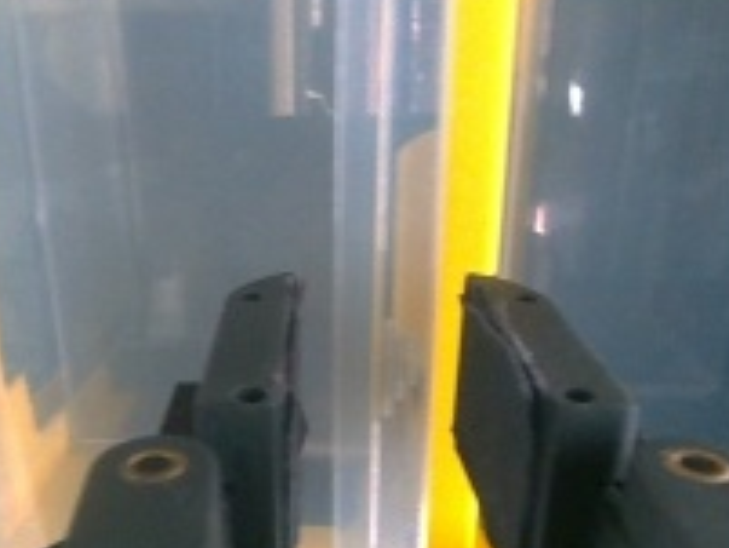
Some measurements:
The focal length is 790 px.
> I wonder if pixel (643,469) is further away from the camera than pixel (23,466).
No.
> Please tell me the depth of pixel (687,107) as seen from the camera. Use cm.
14 cm.
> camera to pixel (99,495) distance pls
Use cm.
7 cm.
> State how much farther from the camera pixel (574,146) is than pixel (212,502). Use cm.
7 cm.
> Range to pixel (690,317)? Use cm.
15 cm.
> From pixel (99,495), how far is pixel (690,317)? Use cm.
12 cm.
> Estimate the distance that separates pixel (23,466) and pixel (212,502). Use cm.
11 cm.
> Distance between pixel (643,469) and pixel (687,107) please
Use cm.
9 cm.
